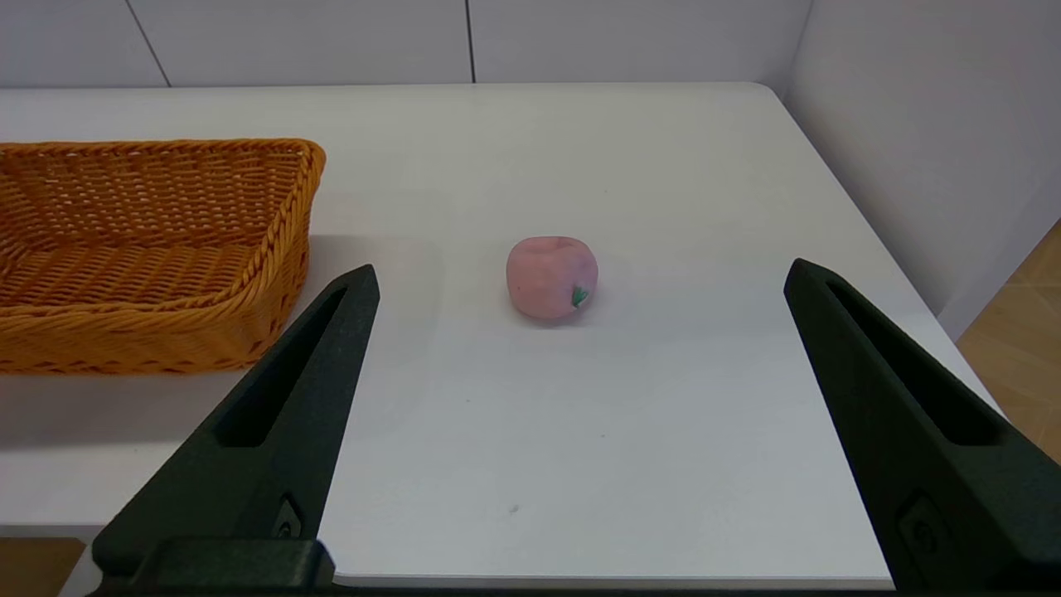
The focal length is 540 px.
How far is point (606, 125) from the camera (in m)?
0.597
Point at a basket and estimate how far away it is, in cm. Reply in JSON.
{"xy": [157, 249], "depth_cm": 45.6}
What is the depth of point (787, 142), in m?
0.558
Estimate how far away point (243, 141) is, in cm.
40.7
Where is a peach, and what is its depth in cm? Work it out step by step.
Location: (551, 276)
Opposite edges: (506, 280), (597, 280)
Apparent span = 597 - 506 = 91 px
Physical span: about 6.3 cm
Depth = focal length * physical span / apparent span = 540 * 6.3 / 91 = 37.4 cm
